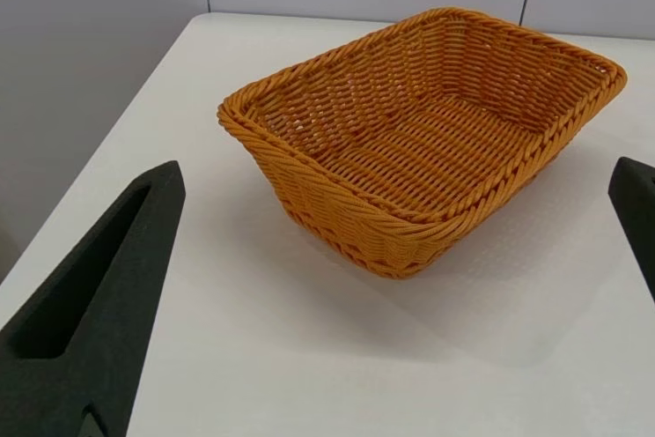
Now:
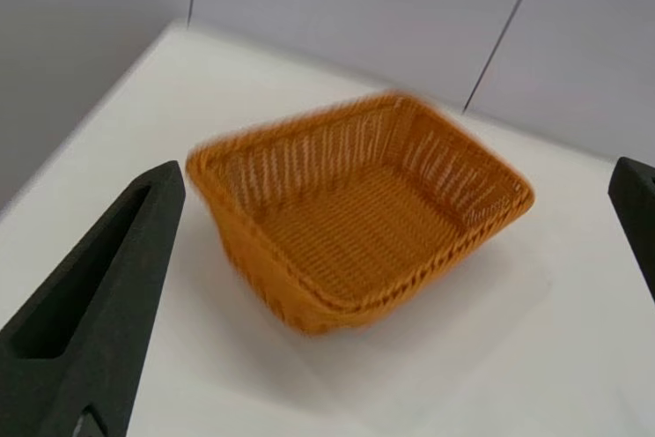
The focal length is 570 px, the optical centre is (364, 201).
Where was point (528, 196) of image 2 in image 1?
[618, 74]
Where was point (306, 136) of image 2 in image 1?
[347, 68]
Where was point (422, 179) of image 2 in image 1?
[489, 96]
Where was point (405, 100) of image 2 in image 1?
[450, 12]
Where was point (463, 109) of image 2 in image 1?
hidden
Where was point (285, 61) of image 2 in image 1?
[314, 22]
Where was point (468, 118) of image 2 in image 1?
hidden
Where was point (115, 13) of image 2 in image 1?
[136, 24]
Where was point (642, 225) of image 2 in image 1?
on the gripper
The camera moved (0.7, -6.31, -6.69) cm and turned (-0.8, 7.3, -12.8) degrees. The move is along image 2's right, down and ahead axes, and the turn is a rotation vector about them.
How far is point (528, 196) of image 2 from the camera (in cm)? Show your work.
Same point in image 1: (618, 74)
Lens distortion: small
With the camera's turn undone = (618, 74) rotated by (0.8, -7.3, 12.8) degrees = (557, 121)
Shift in y = 121 - 196 = -75 px
Pixels from centre = 121 - 201 = -80 px
Depth = (focal length · move down - pixels from centre · move ahead) / shift = (570 · (-6.31) - (-80) · (-6.69)) / (-75) = (-3596.7 - 535.2) / (-75) = -4131.9 / (-75) = 55.1 cm
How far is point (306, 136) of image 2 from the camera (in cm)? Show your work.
Same point in image 1: (347, 68)
Lens distortion: small
With the camera's turn undone = (347, 68) rotated by (0.8, -7.3, 12.8) degrees = (305, 50)
Shift in y = 50 - 136 = -86 px
Pixels from centre = 50 - 201 = -151 px
Depth = (focal length · move down - pixels from centre · move ahead) / shift = (570 · (-6.31) - (-151) · (-6.69)) / (-86) = (-3596.7 - 1010.19) / (-86) = -4606.89 / (-86) = 53.6 cm
